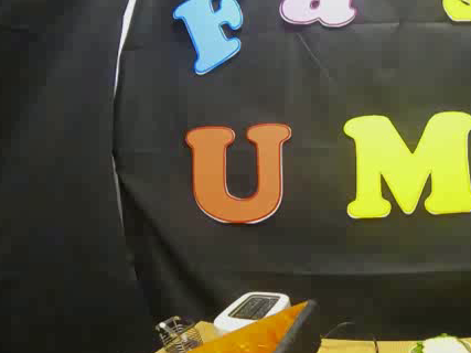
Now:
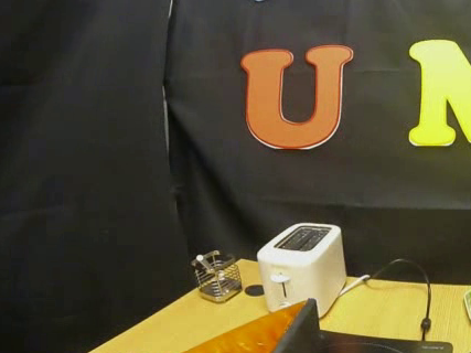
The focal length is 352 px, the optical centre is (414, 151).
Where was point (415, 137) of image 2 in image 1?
[353, 210]
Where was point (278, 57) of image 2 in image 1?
[220, 135]
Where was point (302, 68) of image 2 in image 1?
[244, 146]
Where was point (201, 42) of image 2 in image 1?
[148, 115]
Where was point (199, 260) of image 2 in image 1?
[161, 326]
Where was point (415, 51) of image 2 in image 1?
[349, 128]
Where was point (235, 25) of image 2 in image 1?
[179, 100]
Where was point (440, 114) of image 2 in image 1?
[375, 187]
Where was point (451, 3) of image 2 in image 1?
[383, 77]
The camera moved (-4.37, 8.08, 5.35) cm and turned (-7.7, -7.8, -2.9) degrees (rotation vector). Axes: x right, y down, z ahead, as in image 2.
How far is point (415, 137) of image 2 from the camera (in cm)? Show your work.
In image 1: (353, 210)
Lens distortion: too large to triangulate
Estimated depth ≈ 85.8 cm
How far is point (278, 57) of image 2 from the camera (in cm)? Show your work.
In image 1: (220, 135)
Lens distortion: too large to triangulate
Estimated depth ≈ 84.5 cm
